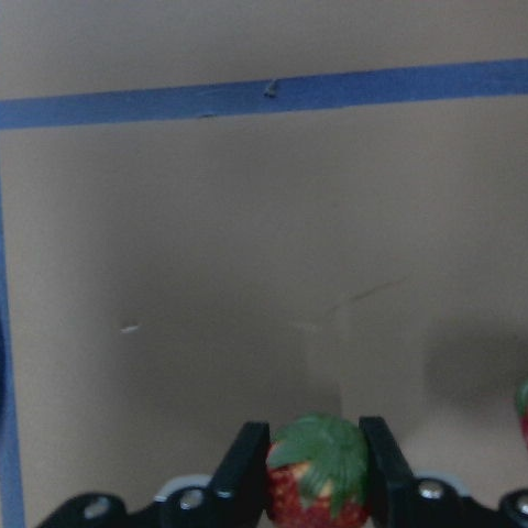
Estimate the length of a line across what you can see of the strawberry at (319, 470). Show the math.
True span ~ 2.6 cm
Edges: (268, 471), (367, 470)
Apparent span = sqrt((367 - 268)**2 + (471 - 470)**2) = 99 px
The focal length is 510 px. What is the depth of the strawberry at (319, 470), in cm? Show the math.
Distance from the camera = focal length * true span / apparent span = 510 * 2.6 / 99 = 13.4 cm
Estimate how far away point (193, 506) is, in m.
0.109
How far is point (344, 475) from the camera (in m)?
0.134
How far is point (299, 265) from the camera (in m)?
0.159
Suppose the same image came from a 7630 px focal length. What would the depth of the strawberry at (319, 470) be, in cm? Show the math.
Distance from the camera = focal length * true span / apparent span = 7630 * 2.6 / 99 = 200.4 cm
